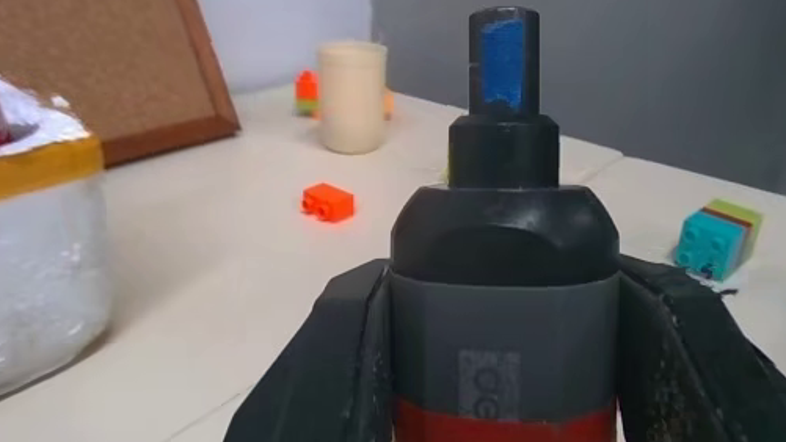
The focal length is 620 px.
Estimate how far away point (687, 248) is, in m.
0.371
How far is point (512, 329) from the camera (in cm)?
7.9
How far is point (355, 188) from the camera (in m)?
0.477
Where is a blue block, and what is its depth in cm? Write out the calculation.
Location: (709, 245)
Endpoints: (679, 236), (740, 256)
Apparent size = √((740 - 679)² + (256 - 236)²) = 64 px
True size ≈ 3.7 cm
Depth = focal length × true size / apparent size = 620 × 3.7 / 64 = 35.8 cm
